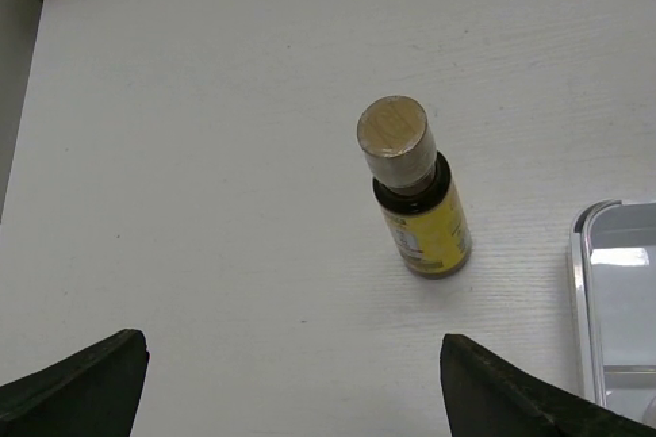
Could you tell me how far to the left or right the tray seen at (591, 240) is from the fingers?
right 0.162 m

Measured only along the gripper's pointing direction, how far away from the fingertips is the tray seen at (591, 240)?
about 0.125 m

